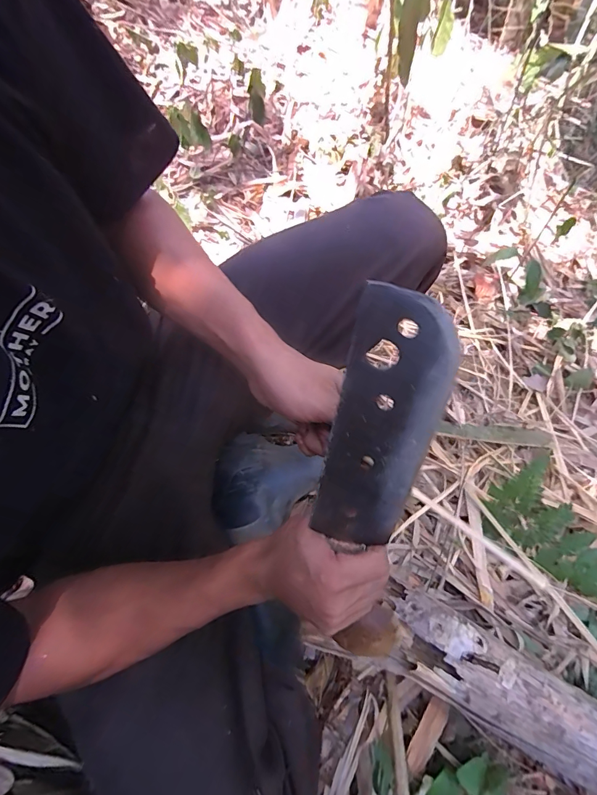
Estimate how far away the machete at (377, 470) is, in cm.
30.9
